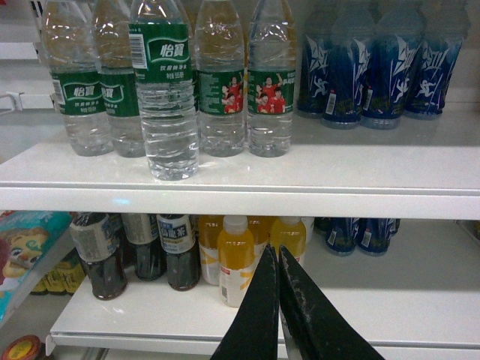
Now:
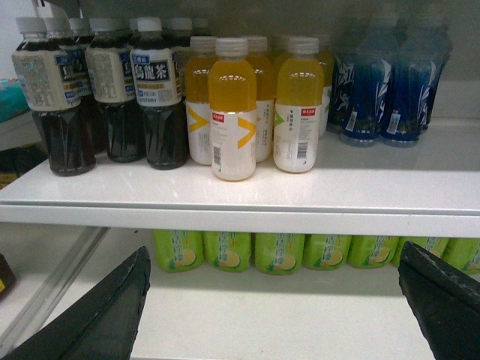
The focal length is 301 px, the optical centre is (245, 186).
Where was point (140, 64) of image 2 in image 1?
[165, 228]
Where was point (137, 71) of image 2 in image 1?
[163, 232]
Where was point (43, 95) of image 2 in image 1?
[92, 252]
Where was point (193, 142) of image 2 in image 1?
[205, 271]
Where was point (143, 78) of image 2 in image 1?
[167, 236]
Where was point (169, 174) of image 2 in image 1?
[187, 296]
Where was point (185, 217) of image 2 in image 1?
[201, 345]
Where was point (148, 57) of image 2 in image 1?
[172, 224]
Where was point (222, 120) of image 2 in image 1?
[228, 273]
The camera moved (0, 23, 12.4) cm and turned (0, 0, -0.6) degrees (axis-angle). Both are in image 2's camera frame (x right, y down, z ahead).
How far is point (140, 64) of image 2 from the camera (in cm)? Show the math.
Same point in image 1: (165, 228)
Lens distortion: small
With the camera's turn undone = (165, 228) rotated by (0, 0, 0.6) degrees = (165, 227)
Shift in y = 227 - 64 = 163 px
Pixels from centre = 227 - 186 = 41 px
Depth = (focal length * move down - pixels from centre * move ahead) / shift = (301 * 23 - 41 * 12.4) / 163 = (6923 - 508.4) / 163 = 6414.6 / 163 = 39.4 cm
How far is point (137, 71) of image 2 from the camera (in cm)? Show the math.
Same point in image 1: (163, 232)
Lens distortion: small
With the camera's turn undone = (163, 232) rotated by (0, 0, 0.6) degrees = (163, 231)
Shift in y = 231 - 71 = 160 px
Pixels from centre = 231 - 186 = 45 px
Depth = (focal length * move down - pixels from centre * move ahead) / shift = (301 * 23 - 45 * 12.4) / 160 = (6923 - 558) / 160 = 6365 / 160 = 39.8 cm
